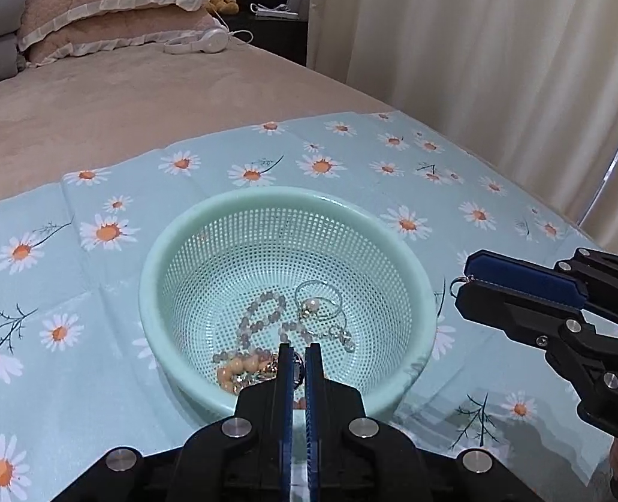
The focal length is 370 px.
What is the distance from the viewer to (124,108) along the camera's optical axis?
586 millimetres

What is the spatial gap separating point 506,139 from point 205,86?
93.2 centimetres

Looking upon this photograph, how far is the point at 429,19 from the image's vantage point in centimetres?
106.9

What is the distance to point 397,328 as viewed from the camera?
27.9cm

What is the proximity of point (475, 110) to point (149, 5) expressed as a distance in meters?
1.132

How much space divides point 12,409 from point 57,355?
0.202 feet

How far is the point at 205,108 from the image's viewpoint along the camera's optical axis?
615mm

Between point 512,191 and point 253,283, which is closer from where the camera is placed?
point 253,283

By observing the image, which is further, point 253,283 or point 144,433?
point 253,283

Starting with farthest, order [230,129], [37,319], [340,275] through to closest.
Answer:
[230,129]
[340,275]
[37,319]

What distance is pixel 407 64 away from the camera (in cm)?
122.9

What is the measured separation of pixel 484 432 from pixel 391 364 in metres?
0.119

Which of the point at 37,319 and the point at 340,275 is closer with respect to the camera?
the point at 37,319

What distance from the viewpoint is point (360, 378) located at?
0.919 feet

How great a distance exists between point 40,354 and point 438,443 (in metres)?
0.328

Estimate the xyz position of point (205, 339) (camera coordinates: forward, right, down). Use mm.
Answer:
(284, -83, 71)

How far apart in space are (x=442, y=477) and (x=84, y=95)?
843 mm

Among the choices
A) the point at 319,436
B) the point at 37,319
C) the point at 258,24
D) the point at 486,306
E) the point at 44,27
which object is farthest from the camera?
the point at 258,24

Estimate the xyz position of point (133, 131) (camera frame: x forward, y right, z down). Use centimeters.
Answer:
(51.9, -27.6, -19.2)

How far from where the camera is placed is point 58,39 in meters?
0.814

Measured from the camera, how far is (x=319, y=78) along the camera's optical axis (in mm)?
907

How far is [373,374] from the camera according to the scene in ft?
0.902

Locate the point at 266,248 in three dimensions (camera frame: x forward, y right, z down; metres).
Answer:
(0.345, -0.040, -0.002)
